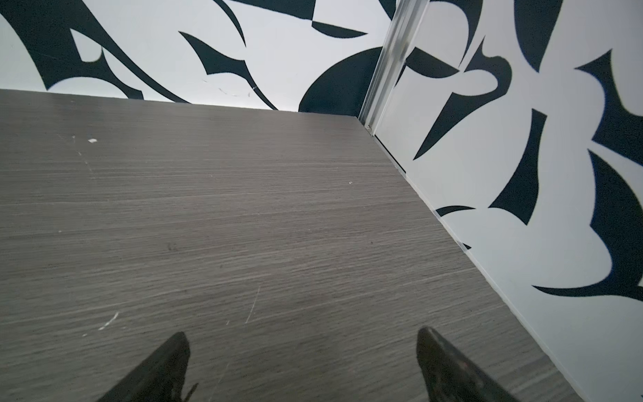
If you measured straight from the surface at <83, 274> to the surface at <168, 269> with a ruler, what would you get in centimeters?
5.8 centimeters.
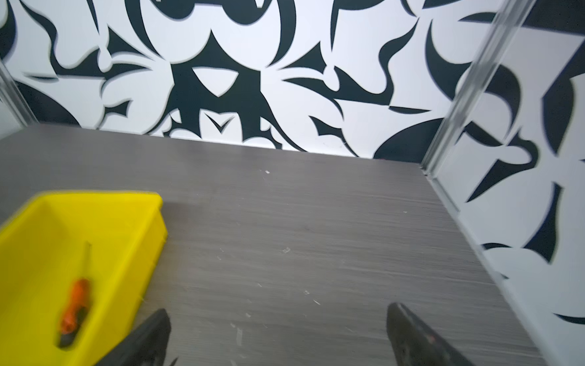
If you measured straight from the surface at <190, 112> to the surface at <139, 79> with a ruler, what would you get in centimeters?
13.7 centimeters.
